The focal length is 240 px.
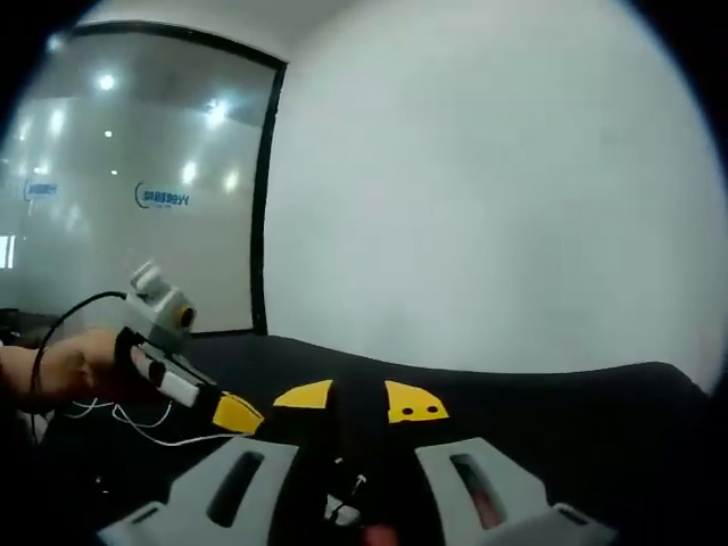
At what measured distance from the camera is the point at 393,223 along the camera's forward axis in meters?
0.549

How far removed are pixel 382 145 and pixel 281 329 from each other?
28.32 inches

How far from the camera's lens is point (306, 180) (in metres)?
0.780

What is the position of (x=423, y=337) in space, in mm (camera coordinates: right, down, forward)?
(131, 141, 491)

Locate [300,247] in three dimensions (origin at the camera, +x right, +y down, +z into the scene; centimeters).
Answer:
(-20.4, -8.0, 78.2)

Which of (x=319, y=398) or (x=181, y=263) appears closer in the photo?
(x=319, y=398)

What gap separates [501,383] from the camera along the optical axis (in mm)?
325

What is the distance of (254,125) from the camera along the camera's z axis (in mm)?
962

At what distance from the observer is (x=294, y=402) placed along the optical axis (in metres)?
0.083

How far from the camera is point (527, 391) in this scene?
271 mm

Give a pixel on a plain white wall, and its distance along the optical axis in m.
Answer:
(489, 182), 0.402 m

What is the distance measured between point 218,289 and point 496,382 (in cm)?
96.4

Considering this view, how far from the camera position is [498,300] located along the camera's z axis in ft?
1.284

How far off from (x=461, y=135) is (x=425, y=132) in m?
0.092

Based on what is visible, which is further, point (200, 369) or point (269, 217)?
point (269, 217)

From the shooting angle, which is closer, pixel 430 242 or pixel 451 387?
pixel 451 387

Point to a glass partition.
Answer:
(125, 193)

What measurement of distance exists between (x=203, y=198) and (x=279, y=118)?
1.812 ft

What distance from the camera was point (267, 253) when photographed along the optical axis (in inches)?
36.86
